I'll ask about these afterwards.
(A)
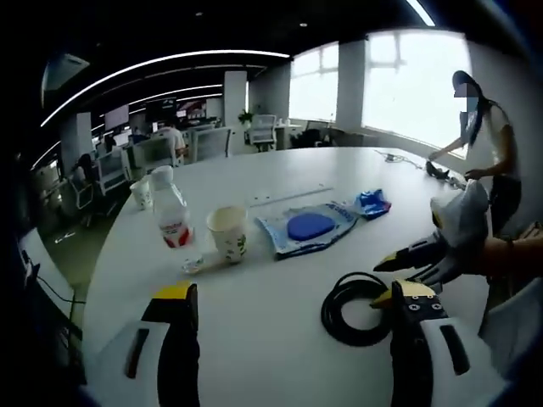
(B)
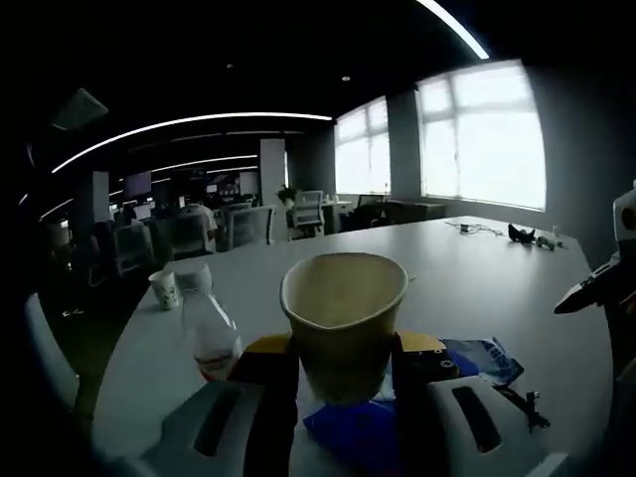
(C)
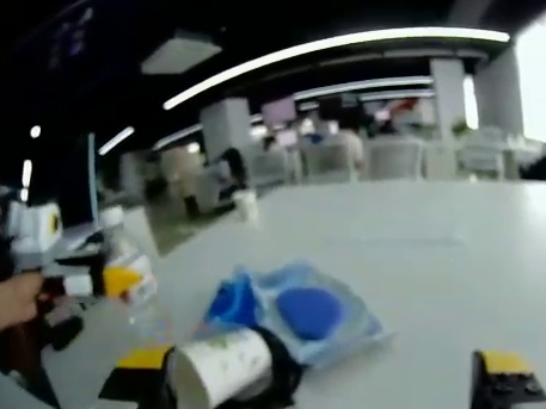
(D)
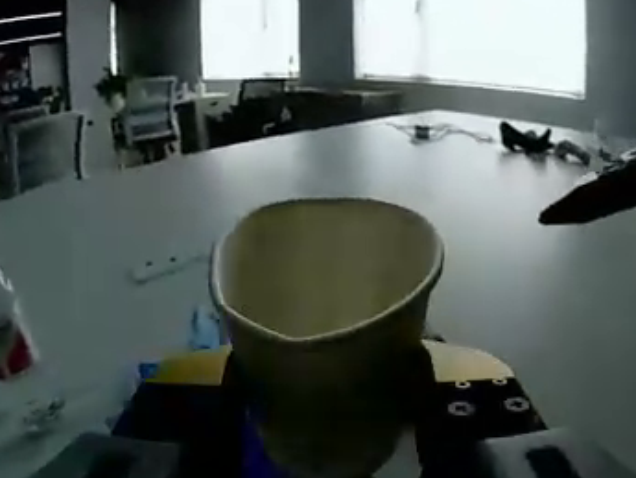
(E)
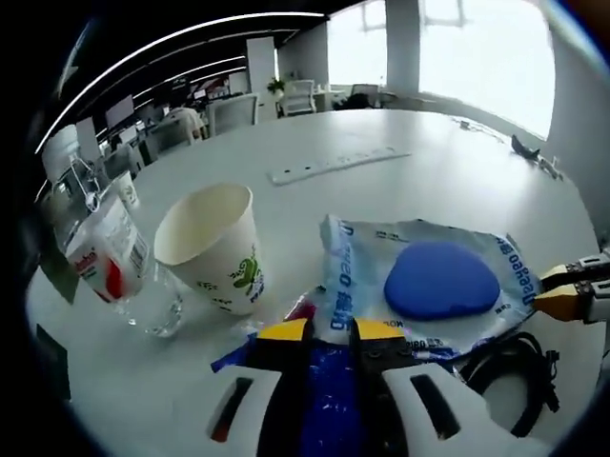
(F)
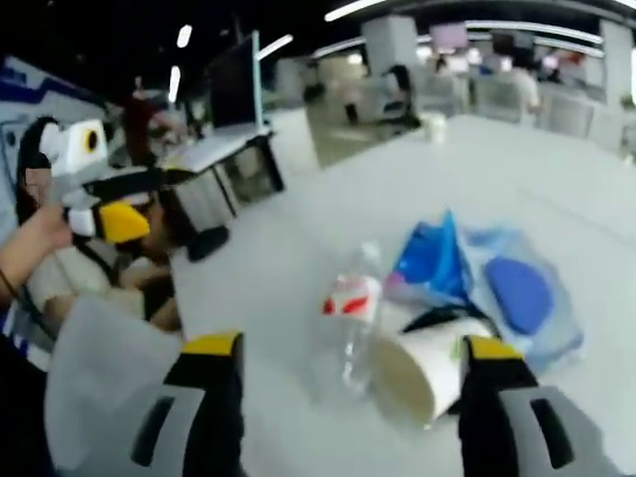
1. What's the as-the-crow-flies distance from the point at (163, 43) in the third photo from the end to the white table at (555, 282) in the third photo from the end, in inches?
218.5 inches
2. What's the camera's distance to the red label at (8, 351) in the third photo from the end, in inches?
7.7 inches
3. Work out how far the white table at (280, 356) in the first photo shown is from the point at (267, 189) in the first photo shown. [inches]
18.5 inches
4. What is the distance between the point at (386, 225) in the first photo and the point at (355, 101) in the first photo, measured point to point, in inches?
113.4 inches
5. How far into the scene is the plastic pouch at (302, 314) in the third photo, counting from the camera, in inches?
11.4 inches
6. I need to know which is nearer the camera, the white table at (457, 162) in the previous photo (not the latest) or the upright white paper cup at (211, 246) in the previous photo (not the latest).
The upright white paper cup
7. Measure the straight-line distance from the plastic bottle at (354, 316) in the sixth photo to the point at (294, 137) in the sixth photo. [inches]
74.3 inches
